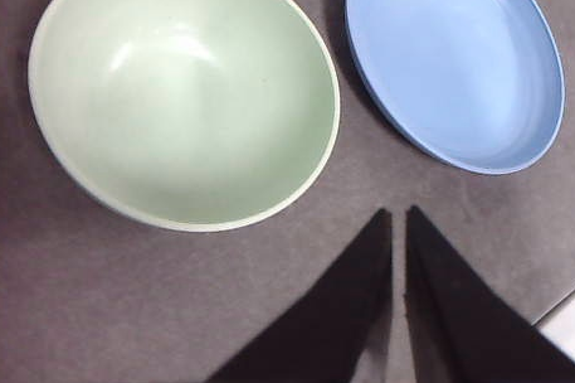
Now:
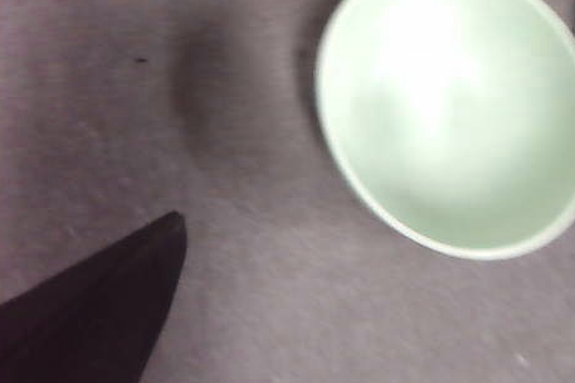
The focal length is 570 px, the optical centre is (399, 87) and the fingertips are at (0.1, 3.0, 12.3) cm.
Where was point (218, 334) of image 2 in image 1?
out of view
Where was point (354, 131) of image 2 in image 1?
[86, 131]
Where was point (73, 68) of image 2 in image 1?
out of view
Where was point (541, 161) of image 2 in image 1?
[293, 136]
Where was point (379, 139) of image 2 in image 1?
[118, 135]
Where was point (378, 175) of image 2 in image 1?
[118, 171]
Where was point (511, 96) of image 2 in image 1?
[262, 80]
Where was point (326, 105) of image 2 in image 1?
[40, 106]
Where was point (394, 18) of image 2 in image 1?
[126, 10]
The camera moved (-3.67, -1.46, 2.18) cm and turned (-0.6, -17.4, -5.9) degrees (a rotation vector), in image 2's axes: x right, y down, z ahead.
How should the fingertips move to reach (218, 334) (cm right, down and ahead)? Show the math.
Match in image 1: out of view, so can't triangulate
Estimated depth ≈ 24.1 cm
Right of the camera = (x - centre x) * depth / focal length = (218 - 399) * 24.1 / 570 = -7.7 cm
Down from the camera = (y - centre y) * depth / focal length = (334 - 87) * 24.1 / 570 = 10.4 cm
Offset = (right, down, depth) - fingertips = (-7.7, 10.4, 24.1) - (0.1, 3.0, 12.3) = (-7.8, 7.4, 11.8) cm
Between the fingers? no
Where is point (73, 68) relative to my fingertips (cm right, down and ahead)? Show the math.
Match in image 1: out of view, so can't triangulate
Estimated depth ≈ 25.6 cm
Right of the camera ≈ -14.5 cm
Down from the camera ≈ -0.8 cm
Offset = (right, down, depth) - fingertips = (-14.5, -0.8, 25.6) - (0.1, 3.0, 12.3) = (-14.6, -3.8, 13.3) cm
Between the fingers? no
